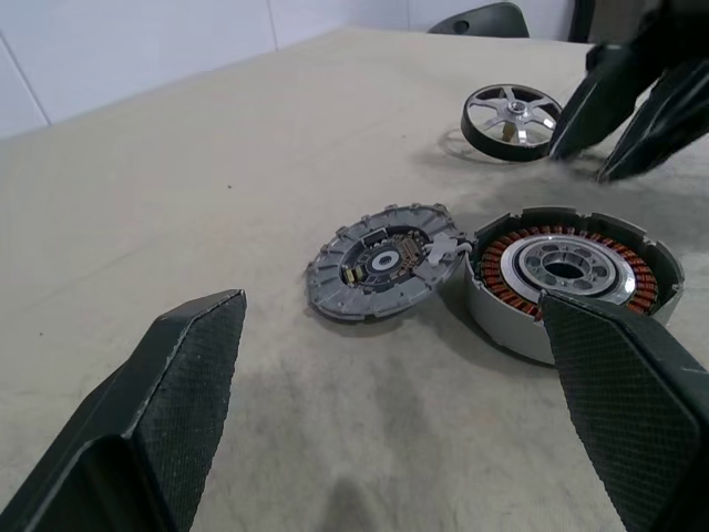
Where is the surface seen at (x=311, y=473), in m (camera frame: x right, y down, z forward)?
(-0.017, 0.080, 0.167)

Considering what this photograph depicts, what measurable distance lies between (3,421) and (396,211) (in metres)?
0.232

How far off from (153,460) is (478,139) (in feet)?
1.131

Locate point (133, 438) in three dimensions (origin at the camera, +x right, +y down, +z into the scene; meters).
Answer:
(-0.029, 0.022, 0.056)

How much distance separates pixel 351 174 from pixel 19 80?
1.658ft

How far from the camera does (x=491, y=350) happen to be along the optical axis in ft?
0.665

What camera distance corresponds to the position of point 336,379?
0.200 metres

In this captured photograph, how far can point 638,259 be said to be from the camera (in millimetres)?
205

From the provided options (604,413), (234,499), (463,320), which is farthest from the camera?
(463,320)

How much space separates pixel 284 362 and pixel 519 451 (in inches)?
4.34

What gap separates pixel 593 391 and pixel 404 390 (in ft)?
0.383

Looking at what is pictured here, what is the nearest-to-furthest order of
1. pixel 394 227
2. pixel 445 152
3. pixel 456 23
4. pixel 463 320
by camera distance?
pixel 463 320 → pixel 394 227 → pixel 445 152 → pixel 456 23

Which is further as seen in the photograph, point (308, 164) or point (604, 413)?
point (308, 164)

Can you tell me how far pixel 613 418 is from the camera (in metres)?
0.074

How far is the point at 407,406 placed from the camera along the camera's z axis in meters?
0.186

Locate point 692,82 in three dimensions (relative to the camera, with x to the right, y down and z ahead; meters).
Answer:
(0.125, -0.068, 0.158)

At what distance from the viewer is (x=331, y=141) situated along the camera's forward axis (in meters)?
0.411

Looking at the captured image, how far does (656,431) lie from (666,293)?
0.156 m

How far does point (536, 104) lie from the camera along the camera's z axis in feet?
1.146

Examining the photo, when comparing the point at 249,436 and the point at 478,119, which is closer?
the point at 249,436

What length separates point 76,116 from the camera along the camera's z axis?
58.8 cm

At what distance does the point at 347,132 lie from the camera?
0.424 m

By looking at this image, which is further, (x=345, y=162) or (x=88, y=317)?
(x=345, y=162)
